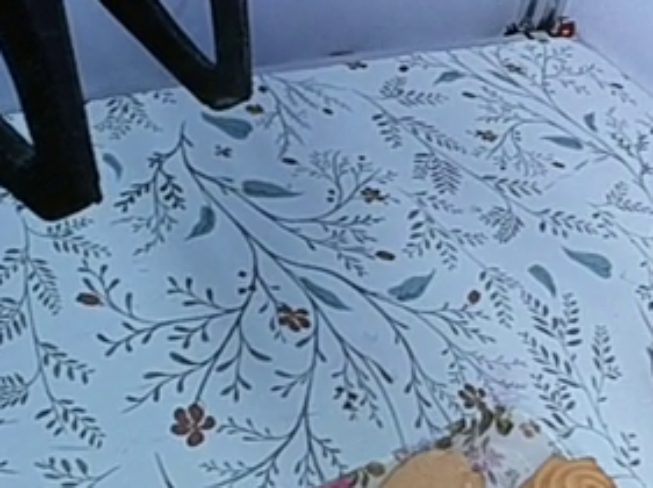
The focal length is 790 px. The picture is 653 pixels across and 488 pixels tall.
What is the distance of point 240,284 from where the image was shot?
373 millimetres

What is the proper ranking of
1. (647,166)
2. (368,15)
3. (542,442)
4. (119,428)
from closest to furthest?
(119,428) → (542,442) → (647,166) → (368,15)

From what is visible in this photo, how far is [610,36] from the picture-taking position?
66.4 cm

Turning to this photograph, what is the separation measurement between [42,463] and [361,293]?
17.2 cm

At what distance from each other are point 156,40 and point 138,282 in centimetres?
14.5

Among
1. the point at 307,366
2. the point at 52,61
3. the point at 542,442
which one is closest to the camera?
the point at 52,61

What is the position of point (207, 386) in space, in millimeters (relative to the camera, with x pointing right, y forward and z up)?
(-49, 327, -60)

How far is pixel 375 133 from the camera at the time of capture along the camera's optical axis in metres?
0.487

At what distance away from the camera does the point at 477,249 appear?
0.425 m

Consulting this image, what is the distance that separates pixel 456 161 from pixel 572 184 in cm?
7.9

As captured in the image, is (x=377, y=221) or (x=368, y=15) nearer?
(x=377, y=221)

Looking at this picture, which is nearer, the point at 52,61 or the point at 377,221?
the point at 52,61

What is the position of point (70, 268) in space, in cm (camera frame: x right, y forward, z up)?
(-11.9, 35.8, -1.2)

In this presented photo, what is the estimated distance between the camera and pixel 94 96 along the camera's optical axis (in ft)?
1.755

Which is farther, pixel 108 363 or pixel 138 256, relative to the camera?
pixel 138 256

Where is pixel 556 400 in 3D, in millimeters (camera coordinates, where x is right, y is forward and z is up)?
(109, 359, -73)

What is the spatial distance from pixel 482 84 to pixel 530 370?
0.257 metres

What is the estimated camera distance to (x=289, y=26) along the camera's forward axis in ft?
1.941

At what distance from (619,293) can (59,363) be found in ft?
0.969

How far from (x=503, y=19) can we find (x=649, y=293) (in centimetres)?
36.6

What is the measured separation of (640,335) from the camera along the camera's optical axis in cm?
40.2

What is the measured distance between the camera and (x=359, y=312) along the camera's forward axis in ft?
1.232

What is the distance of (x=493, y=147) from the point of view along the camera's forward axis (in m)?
0.501
